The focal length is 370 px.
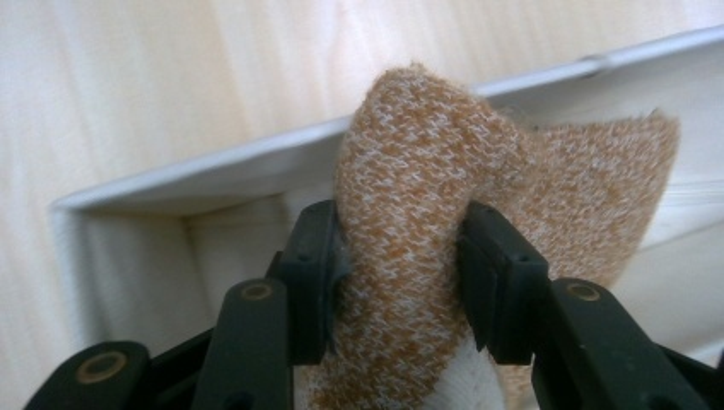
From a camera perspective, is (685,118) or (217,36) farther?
(685,118)

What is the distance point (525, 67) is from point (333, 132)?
0.607 ft

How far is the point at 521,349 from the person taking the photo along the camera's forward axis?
0.08m

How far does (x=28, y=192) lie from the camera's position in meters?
0.20

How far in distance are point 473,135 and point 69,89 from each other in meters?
0.22

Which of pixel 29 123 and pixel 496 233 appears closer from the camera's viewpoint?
pixel 496 233

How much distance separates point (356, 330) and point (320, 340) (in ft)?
0.07

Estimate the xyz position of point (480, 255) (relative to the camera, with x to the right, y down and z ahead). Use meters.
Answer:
(0.027, 0.011, 0.083)

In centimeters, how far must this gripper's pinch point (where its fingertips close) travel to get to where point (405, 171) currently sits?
2.6

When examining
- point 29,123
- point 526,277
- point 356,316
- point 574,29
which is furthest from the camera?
point 574,29

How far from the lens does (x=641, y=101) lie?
0.23 meters

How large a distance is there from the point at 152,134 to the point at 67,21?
7.5 centimetres

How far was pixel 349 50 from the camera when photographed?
216mm

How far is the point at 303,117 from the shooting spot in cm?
21.4

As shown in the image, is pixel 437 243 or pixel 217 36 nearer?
pixel 437 243

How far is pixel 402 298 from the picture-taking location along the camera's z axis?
0.296 feet

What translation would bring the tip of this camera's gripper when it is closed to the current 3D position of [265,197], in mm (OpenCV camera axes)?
(-62, -11, 94)

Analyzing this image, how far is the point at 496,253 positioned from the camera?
0.08 meters

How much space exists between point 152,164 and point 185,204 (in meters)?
0.07

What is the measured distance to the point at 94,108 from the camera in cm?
20.2

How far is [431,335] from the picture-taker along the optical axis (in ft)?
0.30

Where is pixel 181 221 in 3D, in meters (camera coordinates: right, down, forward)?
(-0.093, 0.009, 0.192)

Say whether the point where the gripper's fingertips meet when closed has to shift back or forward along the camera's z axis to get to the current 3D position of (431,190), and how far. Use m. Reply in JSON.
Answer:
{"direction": "back", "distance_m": 0.021}

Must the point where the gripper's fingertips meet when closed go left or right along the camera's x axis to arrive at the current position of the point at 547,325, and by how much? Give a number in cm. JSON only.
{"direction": "right", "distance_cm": 2.6}

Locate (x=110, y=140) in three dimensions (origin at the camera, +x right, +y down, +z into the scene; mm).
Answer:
(-138, -35, 202)

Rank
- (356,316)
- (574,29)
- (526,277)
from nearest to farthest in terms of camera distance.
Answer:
(526,277)
(356,316)
(574,29)

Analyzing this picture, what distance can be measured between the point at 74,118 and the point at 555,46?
284 mm
